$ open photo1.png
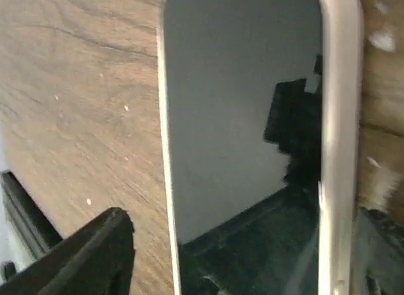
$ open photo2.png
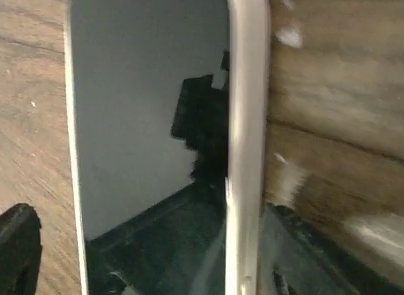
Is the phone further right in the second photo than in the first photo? No.
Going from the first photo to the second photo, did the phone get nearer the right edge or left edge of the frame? Left edge.
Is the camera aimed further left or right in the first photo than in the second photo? Left.
